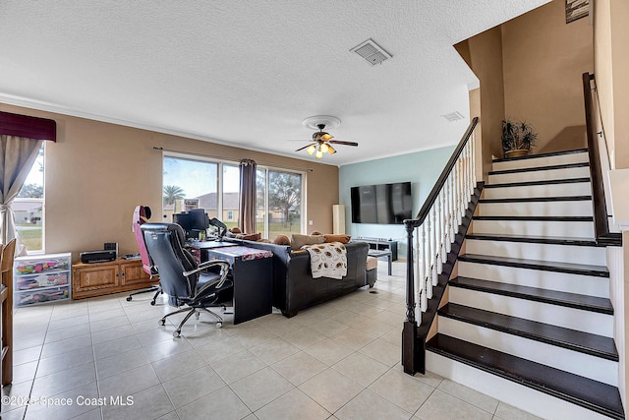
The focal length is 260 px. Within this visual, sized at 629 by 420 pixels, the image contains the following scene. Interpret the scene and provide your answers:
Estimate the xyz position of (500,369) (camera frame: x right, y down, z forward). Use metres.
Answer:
(1.21, 1.03, 1.69)

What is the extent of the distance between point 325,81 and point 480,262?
2.55 meters

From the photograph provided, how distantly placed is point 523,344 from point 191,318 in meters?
3.22

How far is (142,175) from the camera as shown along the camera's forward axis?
4645mm

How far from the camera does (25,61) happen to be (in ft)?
8.81

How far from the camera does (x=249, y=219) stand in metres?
5.98

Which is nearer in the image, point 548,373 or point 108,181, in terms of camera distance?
point 548,373

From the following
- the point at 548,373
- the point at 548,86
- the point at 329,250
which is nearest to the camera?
the point at 548,373

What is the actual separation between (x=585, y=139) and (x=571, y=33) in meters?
1.66

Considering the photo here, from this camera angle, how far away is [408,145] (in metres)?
6.16

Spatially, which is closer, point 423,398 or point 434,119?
point 423,398

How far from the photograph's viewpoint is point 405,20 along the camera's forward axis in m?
2.15

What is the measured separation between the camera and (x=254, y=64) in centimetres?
277

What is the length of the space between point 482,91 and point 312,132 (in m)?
2.80

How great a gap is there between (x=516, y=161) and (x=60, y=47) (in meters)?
5.17

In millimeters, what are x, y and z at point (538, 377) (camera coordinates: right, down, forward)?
(1373, 1026, 1604)

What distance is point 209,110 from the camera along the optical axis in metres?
4.01

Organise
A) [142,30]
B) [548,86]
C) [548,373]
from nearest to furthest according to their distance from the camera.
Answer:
[548,373] < [142,30] < [548,86]

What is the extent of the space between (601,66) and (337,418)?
3.37m

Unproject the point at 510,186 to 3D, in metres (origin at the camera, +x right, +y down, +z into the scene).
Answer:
(2.26, -0.27, 3.02)

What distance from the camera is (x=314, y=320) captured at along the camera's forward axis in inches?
120

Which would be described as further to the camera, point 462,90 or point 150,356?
point 462,90

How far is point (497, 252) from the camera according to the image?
8.20ft
